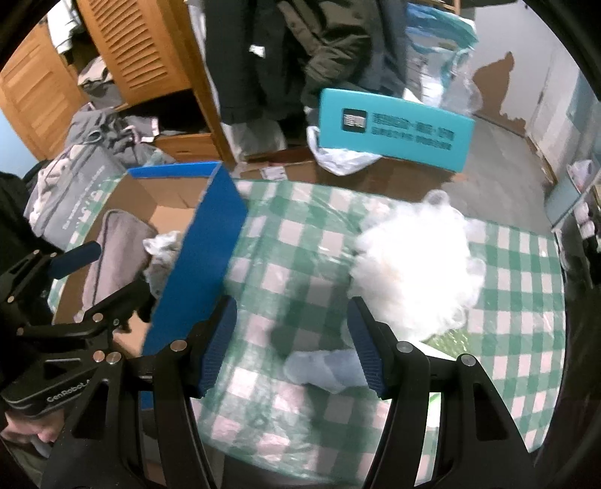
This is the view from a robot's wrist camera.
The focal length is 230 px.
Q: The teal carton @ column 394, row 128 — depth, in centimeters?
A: 40.2 centimeters
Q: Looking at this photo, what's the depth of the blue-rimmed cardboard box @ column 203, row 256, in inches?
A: 10.1 inches
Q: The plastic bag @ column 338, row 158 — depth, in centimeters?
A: 47.6 centimeters
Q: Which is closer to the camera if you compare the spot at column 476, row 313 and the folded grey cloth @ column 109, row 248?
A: The spot at column 476, row 313
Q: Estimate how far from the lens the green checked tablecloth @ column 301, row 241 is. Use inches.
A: 12.5 inches
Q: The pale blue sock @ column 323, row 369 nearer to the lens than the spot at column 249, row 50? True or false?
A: True
